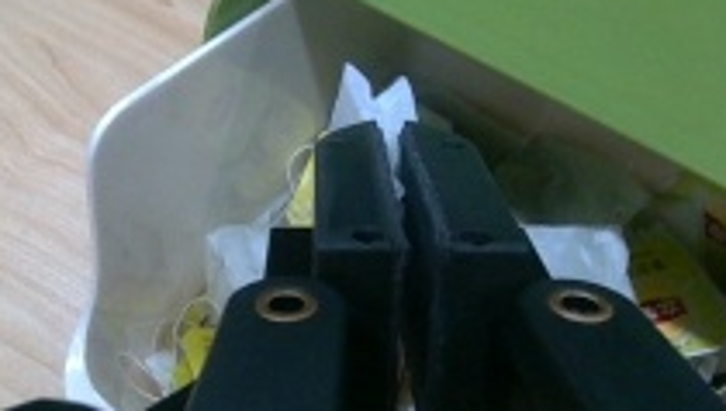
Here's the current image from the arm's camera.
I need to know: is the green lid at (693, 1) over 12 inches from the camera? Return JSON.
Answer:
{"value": false}
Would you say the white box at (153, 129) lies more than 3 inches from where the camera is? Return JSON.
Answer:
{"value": true}
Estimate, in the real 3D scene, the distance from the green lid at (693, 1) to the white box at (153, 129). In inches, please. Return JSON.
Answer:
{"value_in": 4.8}
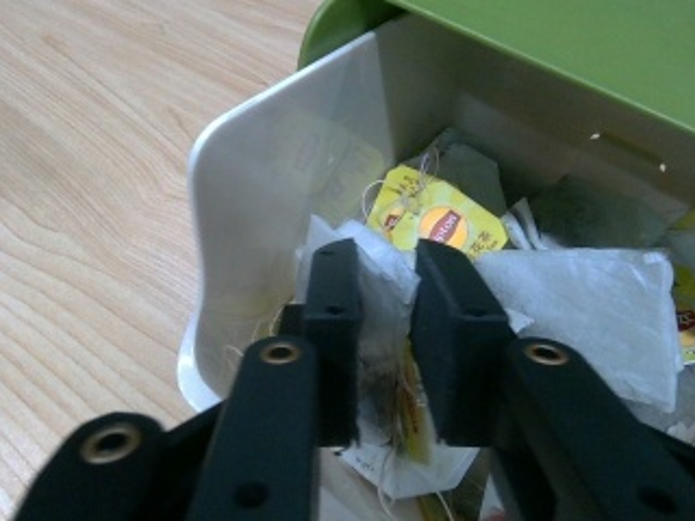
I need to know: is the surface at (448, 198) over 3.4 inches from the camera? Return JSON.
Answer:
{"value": true}
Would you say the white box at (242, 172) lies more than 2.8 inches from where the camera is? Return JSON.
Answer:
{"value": true}
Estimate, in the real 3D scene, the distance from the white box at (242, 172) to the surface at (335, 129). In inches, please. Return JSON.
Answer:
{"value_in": 1.3}
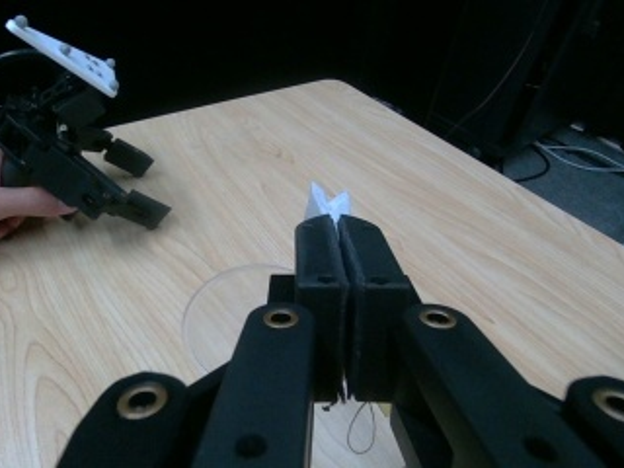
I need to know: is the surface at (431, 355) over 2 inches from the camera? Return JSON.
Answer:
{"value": true}
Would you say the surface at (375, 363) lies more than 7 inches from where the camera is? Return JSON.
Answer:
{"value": false}
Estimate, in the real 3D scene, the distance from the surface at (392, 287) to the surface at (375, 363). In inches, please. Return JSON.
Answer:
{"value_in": 0.6}
